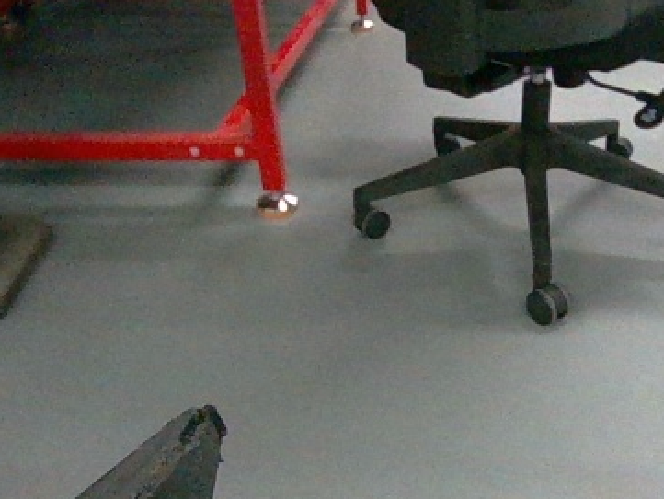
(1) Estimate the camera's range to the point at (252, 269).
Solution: 1.25 metres
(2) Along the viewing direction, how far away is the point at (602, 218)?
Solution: 1.30 metres
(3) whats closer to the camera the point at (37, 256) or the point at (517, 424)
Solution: the point at (517, 424)
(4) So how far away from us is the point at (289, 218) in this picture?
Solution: 1.40 metres
